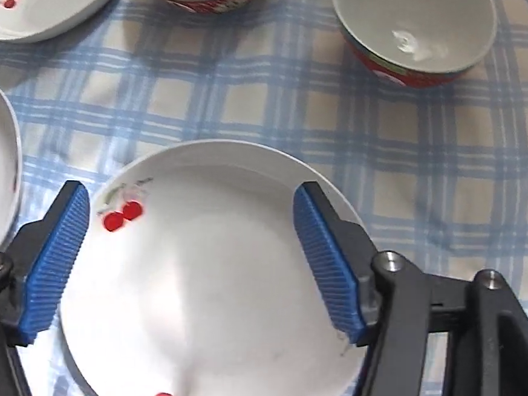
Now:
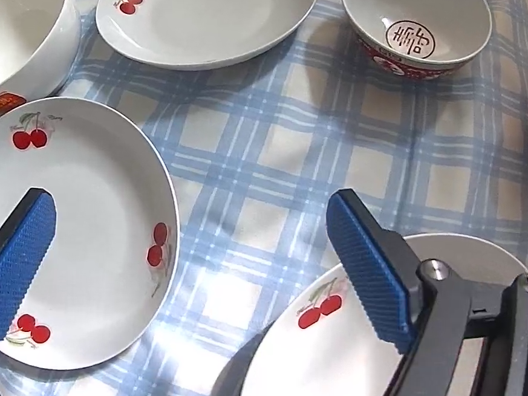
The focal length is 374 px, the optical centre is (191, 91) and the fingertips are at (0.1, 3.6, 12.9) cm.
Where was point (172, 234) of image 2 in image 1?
[19, 163]
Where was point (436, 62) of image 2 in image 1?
out of view
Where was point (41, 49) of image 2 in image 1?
out of view
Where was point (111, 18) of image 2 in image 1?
out of view
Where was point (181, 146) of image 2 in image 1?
[35, 99]
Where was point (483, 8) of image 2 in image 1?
out of view
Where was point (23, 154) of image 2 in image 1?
out of view
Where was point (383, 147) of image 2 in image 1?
[184, 76]
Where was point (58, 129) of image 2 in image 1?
out of view
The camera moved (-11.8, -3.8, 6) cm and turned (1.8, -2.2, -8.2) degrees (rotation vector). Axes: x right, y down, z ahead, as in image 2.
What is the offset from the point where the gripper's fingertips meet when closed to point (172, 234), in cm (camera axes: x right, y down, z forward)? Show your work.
Same point in image 1: (19, 163)
Lens distortion: too large to triangulate
Depth ≈ 20.5 cm
Right of the camera ≈ -1.1 cm
Down from the camera ≈ 8.3 cm
Offset = (right, down, depth) - fingertips = (-1.1, 8.3, 20.5) - (0.1, 3.6, 12.9) = (-1.2, 4.7, 7.6) cm
Between the fingers? no
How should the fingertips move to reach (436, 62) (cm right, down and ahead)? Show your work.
Same point in image 1: out of view, so can't triangulate
Depth ≈ 18.7 cm
Right of the camera ≈ 14.5 cm
Down from the camera ≈ -1.7 cm
Offset = (right, down, depth) - fingertips = (14.5, -1.7, 18.7) - (0.1, 3.6, 12.9) = (14.4, -5.3, 5.8) cm
Between the fingers? no
